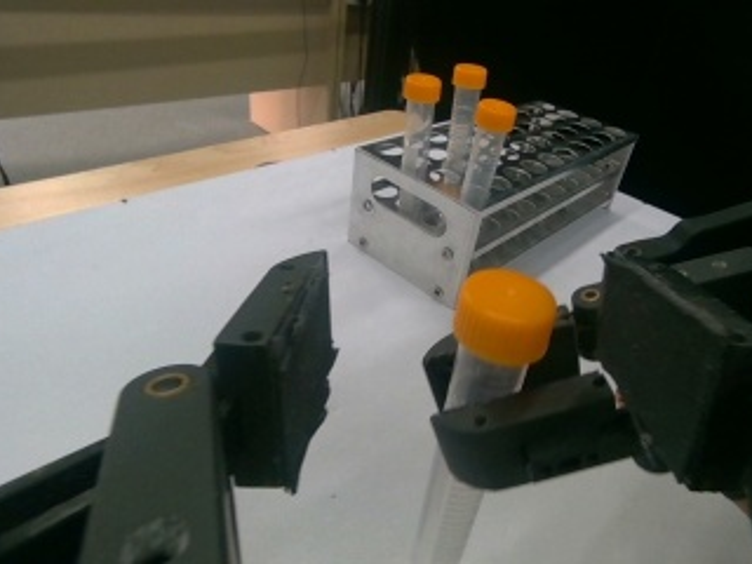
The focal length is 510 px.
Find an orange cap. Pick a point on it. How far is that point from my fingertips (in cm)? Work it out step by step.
Where the fingertips would meet: pixel (458, 290), depth ≈ 11.2 cm
Orange cap: pixel (506, 311), depth ≈ 10.5 cm
Ahead = object depth - fingertip depth = 10.5 - 11.2 = -0.7 cm
Right of the fingertips ≈ 0.9 cm
Down from the fingertips ≈ 0.4 cm
Distance = √(ahead² + right² + down²) = √((-0.7)² + 0.9² + 0.4²) = 1.2 cm
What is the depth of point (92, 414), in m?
0.23
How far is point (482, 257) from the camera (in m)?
0.33
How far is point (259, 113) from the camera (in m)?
2.24
